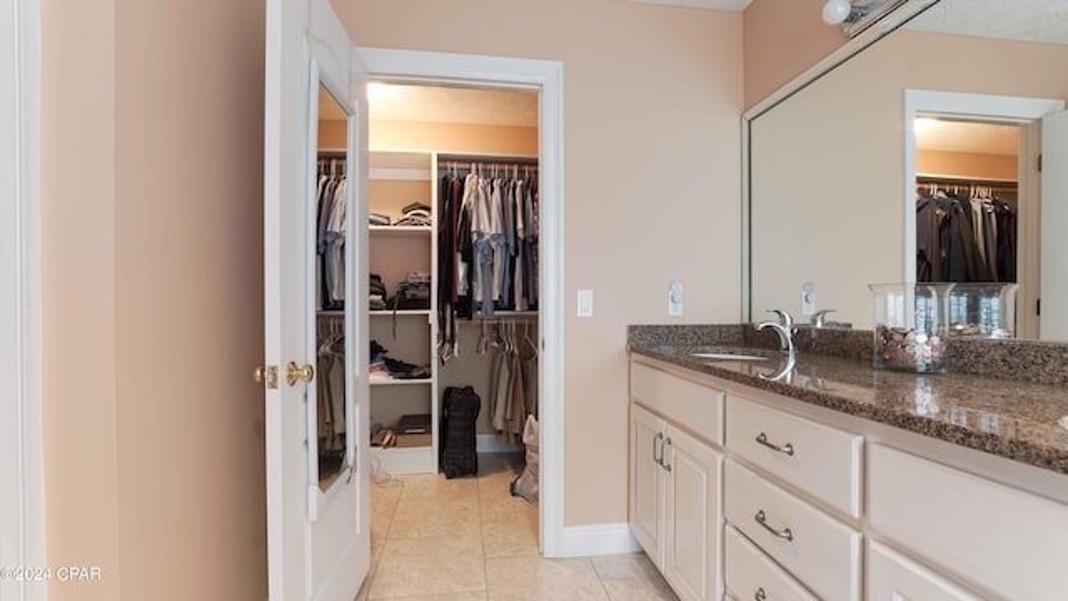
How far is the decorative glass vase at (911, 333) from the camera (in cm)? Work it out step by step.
Endpoints: (912, 283), (912, 372)
Real span: about 25.9 cm
Span in the image = 372 - 283 = 89 px
Focal length: about 450 px
Distance from the camera = focal length * real span / span in the image = 450 * 25.9 / 89 = 131.0 cm
